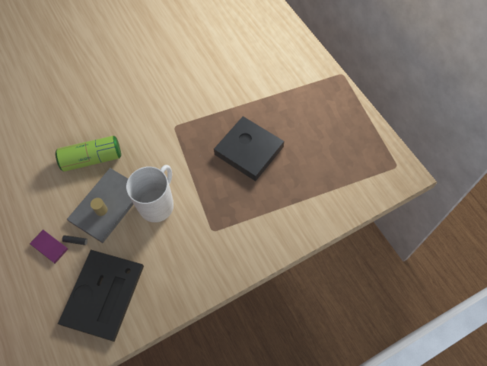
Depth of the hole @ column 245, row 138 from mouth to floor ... 0.5cm
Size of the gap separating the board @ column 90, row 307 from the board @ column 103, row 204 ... 2.2cm
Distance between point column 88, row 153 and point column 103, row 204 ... 13.1cm
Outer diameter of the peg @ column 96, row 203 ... 2.6cm
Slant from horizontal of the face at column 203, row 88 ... 0 deg
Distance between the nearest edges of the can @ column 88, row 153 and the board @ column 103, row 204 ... 1.6cm
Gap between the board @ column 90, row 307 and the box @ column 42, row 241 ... 5.1cm
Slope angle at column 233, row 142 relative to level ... 0 deg
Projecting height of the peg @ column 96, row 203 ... 3.5cm
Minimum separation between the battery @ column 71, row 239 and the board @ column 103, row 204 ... 1.0cm
